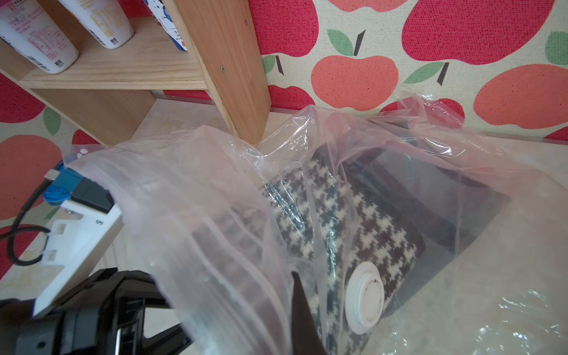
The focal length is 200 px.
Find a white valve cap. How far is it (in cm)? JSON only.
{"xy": [369, 309], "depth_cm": 21.4}
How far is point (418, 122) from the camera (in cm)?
43.4
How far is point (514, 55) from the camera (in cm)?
34.0
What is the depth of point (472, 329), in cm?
27.9
